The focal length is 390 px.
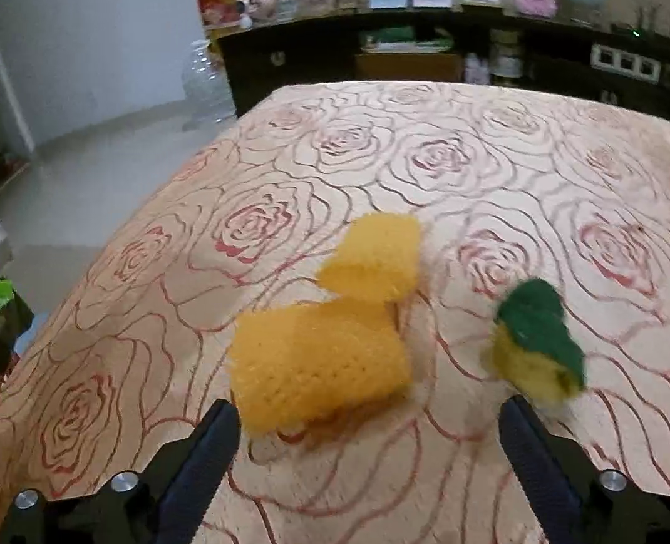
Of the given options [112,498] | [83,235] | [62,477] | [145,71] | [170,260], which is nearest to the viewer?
[112,498]

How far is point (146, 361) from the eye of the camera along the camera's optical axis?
0.20 meters

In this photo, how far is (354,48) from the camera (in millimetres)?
1179

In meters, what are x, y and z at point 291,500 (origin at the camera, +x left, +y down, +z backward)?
(0.020, 0.092, -0.137)

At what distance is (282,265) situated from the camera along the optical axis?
243 mm

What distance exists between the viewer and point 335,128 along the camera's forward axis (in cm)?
39.6

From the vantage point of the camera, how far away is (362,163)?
0.33 m

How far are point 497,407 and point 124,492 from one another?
0.483 ft

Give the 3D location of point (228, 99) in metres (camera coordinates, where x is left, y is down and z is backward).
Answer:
(0.535, -0.853, -1.724)

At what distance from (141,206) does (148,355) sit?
0.645 ft

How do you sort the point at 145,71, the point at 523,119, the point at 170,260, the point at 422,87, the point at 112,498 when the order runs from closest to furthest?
the point at 112,498
the point at 170,260
the point at 523,119
the point at 422,87
the point at 145,71

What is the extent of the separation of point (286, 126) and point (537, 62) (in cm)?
93.3

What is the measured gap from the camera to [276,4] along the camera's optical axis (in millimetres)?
1205

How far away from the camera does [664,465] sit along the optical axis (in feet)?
0.35

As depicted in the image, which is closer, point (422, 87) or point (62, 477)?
point (62, 477)

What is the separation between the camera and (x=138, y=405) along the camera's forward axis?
18.1 centimetres

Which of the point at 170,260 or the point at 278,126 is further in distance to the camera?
the point at 278,126

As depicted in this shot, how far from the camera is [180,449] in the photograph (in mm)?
85

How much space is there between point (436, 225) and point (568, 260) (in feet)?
0.30

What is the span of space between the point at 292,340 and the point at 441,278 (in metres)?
0.10

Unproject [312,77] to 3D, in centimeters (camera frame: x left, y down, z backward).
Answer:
(9.3, -69.7, -126.0)

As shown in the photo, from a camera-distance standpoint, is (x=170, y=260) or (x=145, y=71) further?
(x=145, y=71)

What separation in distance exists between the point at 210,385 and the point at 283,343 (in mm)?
62
